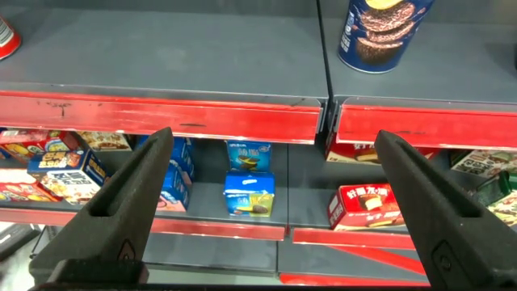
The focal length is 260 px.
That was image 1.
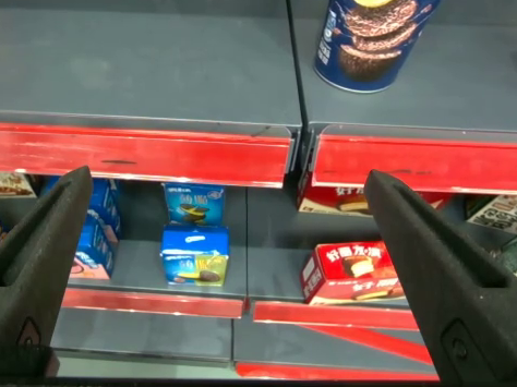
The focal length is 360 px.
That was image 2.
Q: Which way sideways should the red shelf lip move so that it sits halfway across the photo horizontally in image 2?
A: Left
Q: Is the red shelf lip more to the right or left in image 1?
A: Right
